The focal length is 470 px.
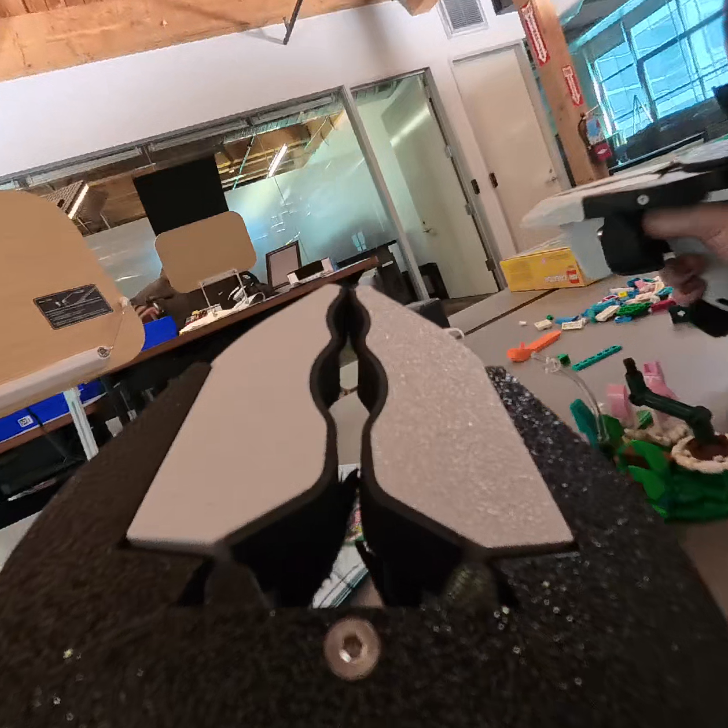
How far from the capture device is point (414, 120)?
4685 mm

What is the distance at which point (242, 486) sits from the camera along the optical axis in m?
0.072

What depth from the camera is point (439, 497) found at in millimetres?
72

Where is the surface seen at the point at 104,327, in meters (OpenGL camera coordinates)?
(-0.285, 0.041, -0.499)

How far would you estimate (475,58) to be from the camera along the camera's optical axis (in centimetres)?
465.1

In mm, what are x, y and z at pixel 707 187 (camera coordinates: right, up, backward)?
(182, 95, -246)

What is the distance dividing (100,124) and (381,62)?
8.474 feet

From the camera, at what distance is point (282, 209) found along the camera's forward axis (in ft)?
13.386

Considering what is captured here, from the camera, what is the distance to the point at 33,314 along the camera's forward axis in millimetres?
451

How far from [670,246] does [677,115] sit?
5.632 metres

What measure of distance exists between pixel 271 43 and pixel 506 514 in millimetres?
4798

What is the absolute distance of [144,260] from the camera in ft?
12.059

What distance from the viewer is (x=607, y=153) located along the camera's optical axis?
11.479 feet

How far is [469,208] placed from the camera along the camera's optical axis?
4822mm

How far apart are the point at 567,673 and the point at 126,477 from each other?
0.063 m

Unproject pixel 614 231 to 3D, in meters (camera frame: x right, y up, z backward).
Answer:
(0.153, 0.083, -0.285)
